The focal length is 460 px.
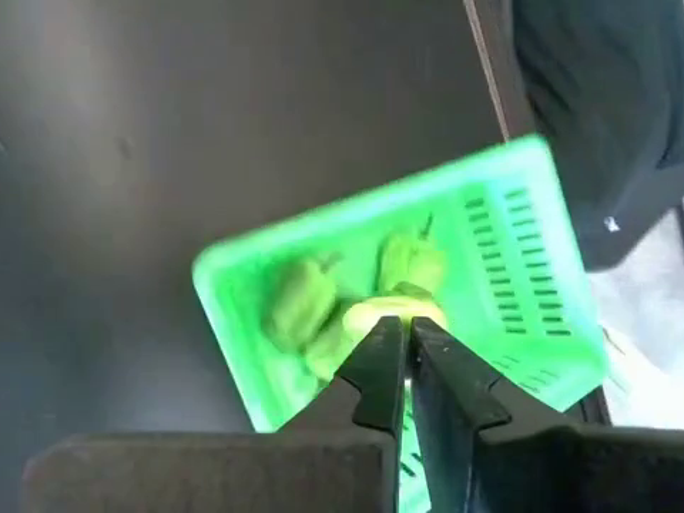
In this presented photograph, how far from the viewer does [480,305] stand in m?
0.224

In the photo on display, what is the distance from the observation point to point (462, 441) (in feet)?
0.209

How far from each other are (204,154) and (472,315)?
0.143 meters

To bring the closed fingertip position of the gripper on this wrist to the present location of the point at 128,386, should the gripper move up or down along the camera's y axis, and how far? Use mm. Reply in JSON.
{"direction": "down", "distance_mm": 30}

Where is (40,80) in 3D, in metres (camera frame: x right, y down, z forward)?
(-0.111, -0.065, 0.175)

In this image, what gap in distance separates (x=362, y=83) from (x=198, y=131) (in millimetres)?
82

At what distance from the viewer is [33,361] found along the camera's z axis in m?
0.170

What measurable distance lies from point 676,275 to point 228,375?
1.282m

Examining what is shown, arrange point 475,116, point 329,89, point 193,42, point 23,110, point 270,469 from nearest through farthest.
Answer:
point 270,469 → point 23,110 → point 193,42 → point 329,89 → point 475,116

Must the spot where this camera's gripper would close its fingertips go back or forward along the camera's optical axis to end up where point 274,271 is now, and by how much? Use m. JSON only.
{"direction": "forward", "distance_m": 0.089}

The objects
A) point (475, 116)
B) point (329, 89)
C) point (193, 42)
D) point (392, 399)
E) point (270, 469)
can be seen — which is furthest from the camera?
point (475, 116)

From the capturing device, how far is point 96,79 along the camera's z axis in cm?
18.2

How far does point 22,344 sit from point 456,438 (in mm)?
165

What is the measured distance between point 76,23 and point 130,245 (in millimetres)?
87

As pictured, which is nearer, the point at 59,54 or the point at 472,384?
the point at 472,384

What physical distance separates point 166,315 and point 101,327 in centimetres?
2.3

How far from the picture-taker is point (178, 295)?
0.619ft

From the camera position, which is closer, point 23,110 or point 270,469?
point 270,469

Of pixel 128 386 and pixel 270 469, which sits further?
pixel 128 386

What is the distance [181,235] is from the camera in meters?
0.190

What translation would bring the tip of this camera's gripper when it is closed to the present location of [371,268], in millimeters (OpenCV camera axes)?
(-2, -14, 104)

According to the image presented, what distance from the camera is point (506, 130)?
258 millimetres

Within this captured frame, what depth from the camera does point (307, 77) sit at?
0.215 metres

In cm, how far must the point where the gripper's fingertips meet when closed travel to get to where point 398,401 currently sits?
4.4

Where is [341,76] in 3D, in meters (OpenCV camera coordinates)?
(0.000, -0.086, 0.220)

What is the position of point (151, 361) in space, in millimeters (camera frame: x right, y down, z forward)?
(-74, 41, 184)

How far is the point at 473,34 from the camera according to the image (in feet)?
0.828
